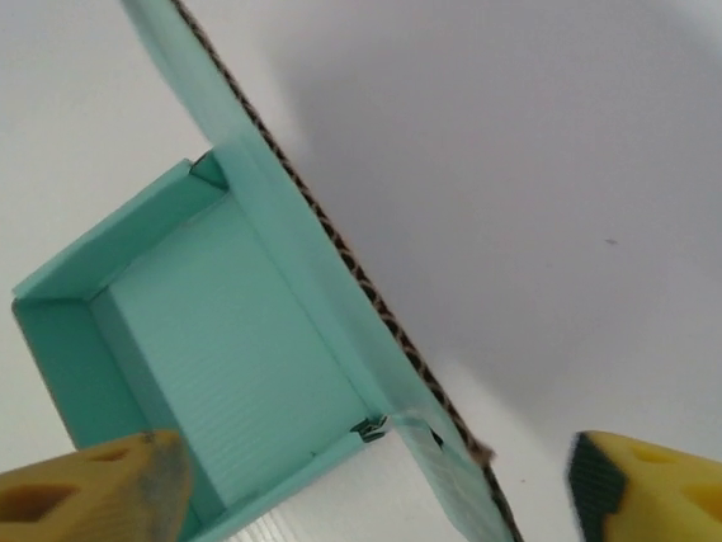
Find the depth of point (341, 437). (Unit: cm)

That's 23.0 cm.

Tell me how far into the scene point (387, 199) sits, measured from the camera. (Unit: cm)

Somewhere near 24.1 cm.

Is point (631, 444) located more distant from the camera compared to point (433, 505)? Write 1 for yes and 0 for no.

0

need distance point (29, 95) to point (543, 114)
(Unit: cm)

They're about 29.9 cm apart.

Report the point-to-point distance between point (721, 50) and point (387, 199). (Unit: cm)

Looks like 16.2 cm.

Check: point (29, 95) nearer than 20 cm to camera? Write 1 for yes and 0 for no.

0

Point (721, 50) is how far from the camera? (Unit: cm)

About 21.3 cm.

Please tell me the depth of point (543, 114) as seen from the camera. (Unit: cm)

The depth is 22.8 cm.

